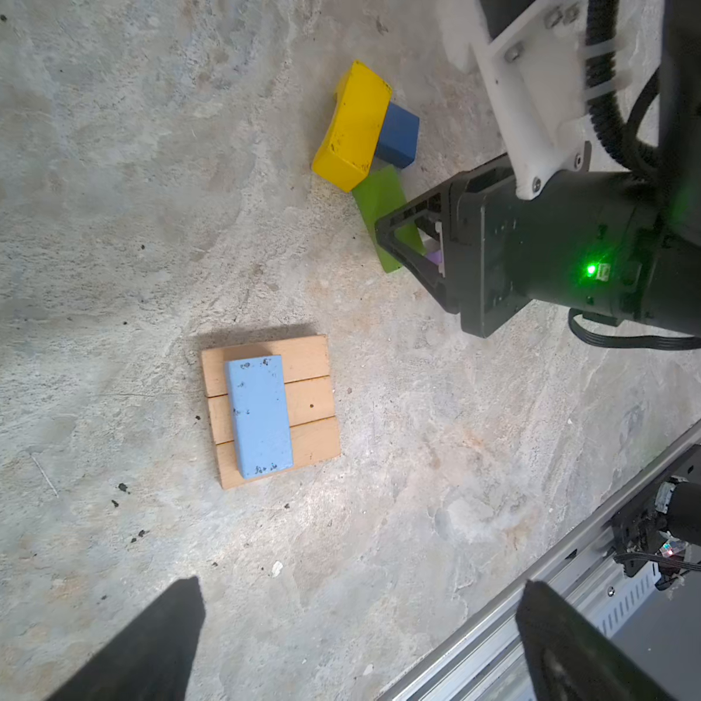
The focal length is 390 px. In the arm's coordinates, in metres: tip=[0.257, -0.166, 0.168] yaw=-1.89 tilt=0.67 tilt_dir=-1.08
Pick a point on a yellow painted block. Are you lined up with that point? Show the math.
Yellow painted block: at (364, 93)
Spot straight below the gripper: (235, 473)
Offset right in the picture ≈ 0.072 m
Offset up in the picture ≈ 0.210 m
Picture right, in the arm's axes = (cos(yaw), sin(yaw)) = (cos(-1.89), sin(-1.89)) = (-0.314, -0.949)
Picture up, in the arm's axes = (-sin(yaw), cos(yaw)) = (0.949, -0.314)
Move = offset right × picture right + offset up × picture up = 0.072 × (-0.314, -0.949) + 0.210 × (0.949, -0.314) = (0.177, -0.134) m
Goal = tip + move = (0.257, -0.166) + (0.177, -0.134) = (0.434, -0.300) m
Length of the move = √(0.177² + (-0.134)²) = 0.222 m
Lined up (within 0.02 m)? 0.222 ≥ 0.02, so no
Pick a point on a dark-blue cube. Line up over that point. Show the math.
Dark-blue cube: at (395, 152)
Spot straight below the gripper: (235, 473)
Offset right in the picture ≈ 0.106 m
Offset up in the picture ≈ 0.193 m
Picture right, in the arm's axes = (cos(yaw), sin(yaw)) = (cos(-1.89), sin(-1.89)) = (-0.314, -0.949)
Picture up, in the arm's axes = (-sin(yaw), cos(yaw)) = (0.949, -0.314)
Move = offset right × picture right + offset up × picture up = 0.106 × (-0.314, -0.949) + 0.193 × (0.949, -0.314) = (0.150, -0.161) m
Goal = tip + move = (0.257, -0.166) + (0.150, -0.161) = (0.407, -0.327) m
Length of the move = √(0.150² + (-0.161)²) = 0.220 m
Lined up before moving (within 0.02 m)? 0.220 ≥ 0.02, so no
